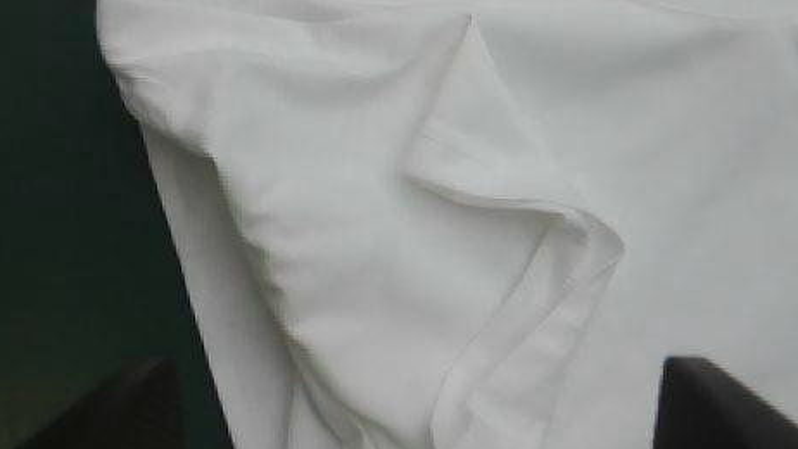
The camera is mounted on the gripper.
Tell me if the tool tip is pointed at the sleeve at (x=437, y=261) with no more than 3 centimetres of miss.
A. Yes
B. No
B.
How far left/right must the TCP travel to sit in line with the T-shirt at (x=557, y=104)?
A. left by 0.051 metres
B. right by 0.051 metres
B.
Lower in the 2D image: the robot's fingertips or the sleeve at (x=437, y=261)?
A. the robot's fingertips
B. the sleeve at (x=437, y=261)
A.
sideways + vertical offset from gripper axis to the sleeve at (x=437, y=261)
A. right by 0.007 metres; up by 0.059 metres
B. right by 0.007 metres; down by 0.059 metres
B.
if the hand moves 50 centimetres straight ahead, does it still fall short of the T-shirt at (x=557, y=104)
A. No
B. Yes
A.
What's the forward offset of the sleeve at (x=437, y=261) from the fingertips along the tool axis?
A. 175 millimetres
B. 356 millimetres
A.
